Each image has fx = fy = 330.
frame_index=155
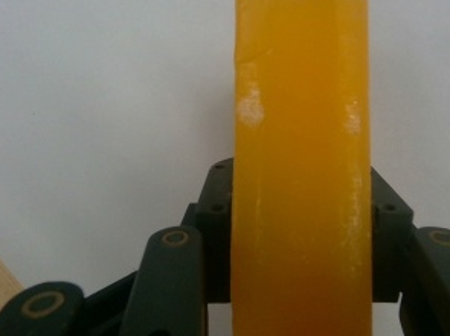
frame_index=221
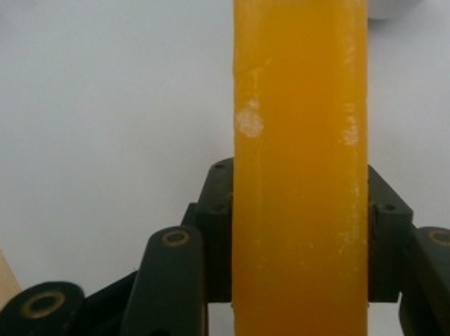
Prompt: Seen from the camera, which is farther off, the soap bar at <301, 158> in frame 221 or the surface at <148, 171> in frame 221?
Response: That would be the surface at <148, 171> in frame 221.

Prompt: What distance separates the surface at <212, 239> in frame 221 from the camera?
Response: About 80 mm.

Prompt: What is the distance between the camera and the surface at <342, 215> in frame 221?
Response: Roughly 72 mm.

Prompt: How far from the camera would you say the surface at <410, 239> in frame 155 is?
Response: 69 mm, roughly.

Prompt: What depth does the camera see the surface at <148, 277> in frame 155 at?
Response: Maybe 62 mm.

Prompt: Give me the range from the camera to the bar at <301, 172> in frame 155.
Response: It's roughly 71 mm from the lens.

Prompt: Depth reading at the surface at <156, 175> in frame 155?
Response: Around 139 mm.

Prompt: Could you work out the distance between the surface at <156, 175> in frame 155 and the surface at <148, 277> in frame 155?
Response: That's roughly 80 mm.

